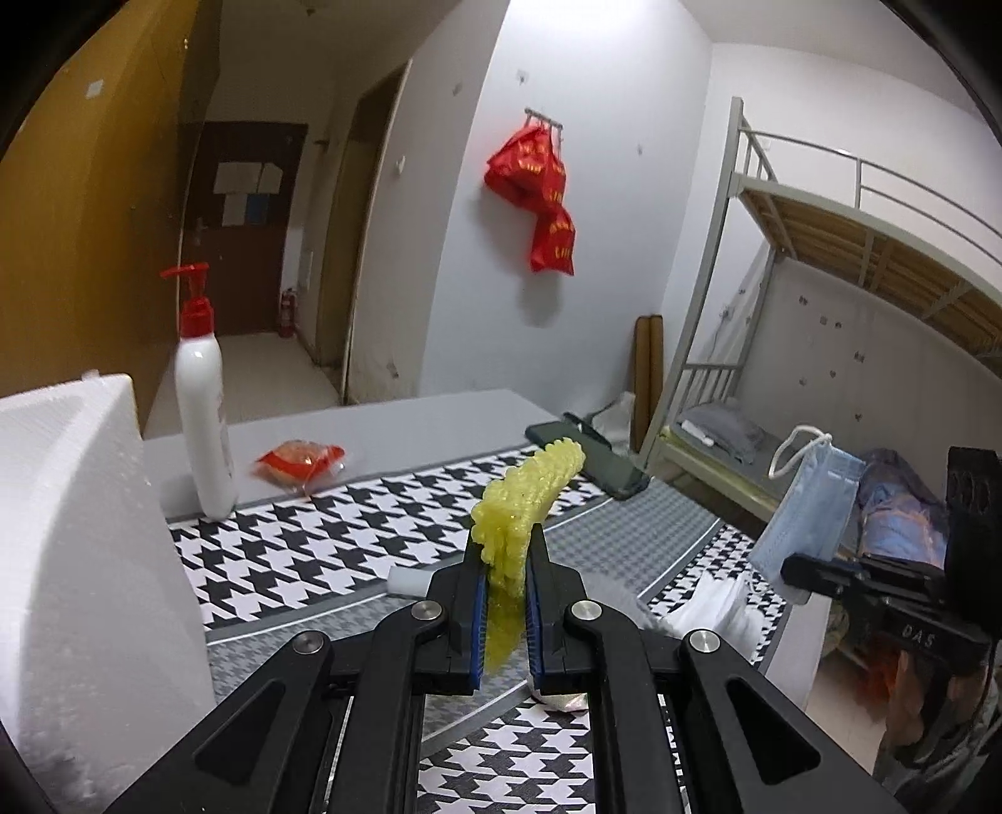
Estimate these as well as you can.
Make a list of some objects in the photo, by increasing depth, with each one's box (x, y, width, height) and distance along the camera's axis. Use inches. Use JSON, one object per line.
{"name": "white plastic bag", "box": [749, 425, 116, 179], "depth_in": 6.2}
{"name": "white pump bottle", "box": [161, 262, 76, 258], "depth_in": 7.9}
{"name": "white plastic bag", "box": [658, 570, 107, 91], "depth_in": 10.2}
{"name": "red snack package", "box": [257, 440, 88, 53], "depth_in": 12.3}
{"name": "red plastic bag", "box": [484, 123, 82, 90], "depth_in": 42.8}
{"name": "red plastic bag", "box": [530, 207, 46, 69], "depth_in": 52.8}
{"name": "brown wooden door", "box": [316, 68, 88, 299], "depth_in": 77.4}
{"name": "white plastic bag", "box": [590, 392, 45, 64], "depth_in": 80.8}
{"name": "brown wooden door", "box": [182, 121, 125, 214], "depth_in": 103.3}
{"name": "fire extinguisher", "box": [277, 288, 19, 50], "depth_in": 116.5}

